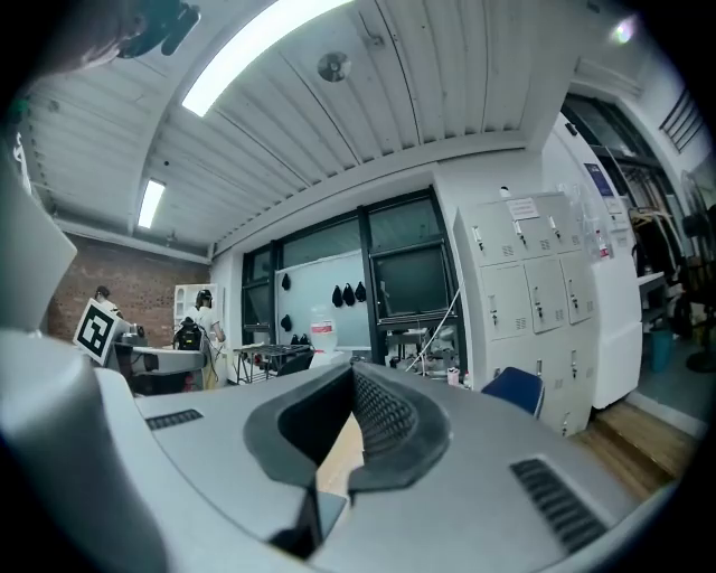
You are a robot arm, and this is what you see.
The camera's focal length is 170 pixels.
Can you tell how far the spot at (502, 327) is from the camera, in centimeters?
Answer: 80.2 centimeters
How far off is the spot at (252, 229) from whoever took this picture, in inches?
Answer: 103.4 inches
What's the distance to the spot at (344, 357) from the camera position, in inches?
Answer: 64.6 inches
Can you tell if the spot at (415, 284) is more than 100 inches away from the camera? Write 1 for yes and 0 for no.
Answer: 0
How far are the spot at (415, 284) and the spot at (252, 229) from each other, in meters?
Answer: 2.776 meters
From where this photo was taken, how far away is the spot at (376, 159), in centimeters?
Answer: 175.1 centimeters
